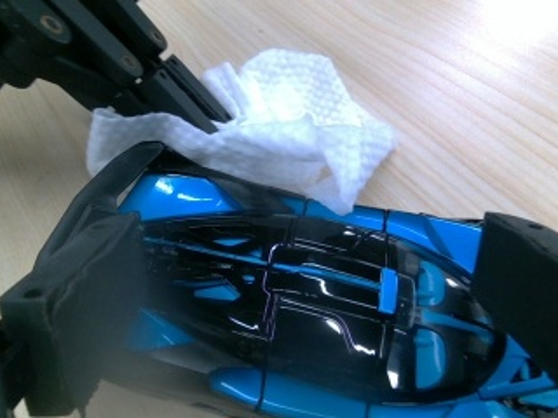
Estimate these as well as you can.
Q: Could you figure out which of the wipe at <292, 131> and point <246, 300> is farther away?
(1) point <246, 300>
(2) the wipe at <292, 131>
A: 2
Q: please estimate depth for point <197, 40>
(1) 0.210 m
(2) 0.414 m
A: 1
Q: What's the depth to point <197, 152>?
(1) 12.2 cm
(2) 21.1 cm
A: 1
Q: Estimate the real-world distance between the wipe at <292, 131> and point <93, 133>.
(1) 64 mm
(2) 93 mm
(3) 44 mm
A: 1
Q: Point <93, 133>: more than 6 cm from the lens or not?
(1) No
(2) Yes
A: 2
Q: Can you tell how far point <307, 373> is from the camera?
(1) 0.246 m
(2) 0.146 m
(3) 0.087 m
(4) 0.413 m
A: 3
